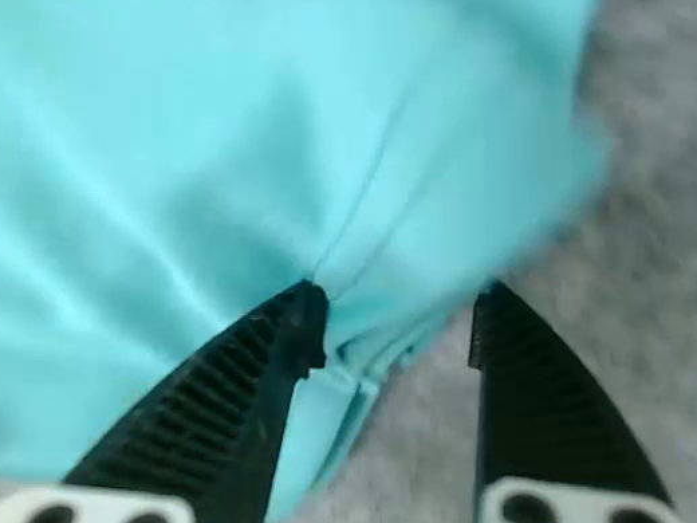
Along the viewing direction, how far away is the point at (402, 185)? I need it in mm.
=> 115 millimetres
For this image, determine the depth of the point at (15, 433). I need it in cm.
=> 17.5 centimetres
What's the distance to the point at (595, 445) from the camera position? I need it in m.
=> 0.087 metres
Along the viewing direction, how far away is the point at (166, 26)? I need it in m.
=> 0.105 metres
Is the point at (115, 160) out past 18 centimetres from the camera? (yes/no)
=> no
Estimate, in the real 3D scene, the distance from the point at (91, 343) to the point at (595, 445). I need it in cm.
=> 11.8 centimetres
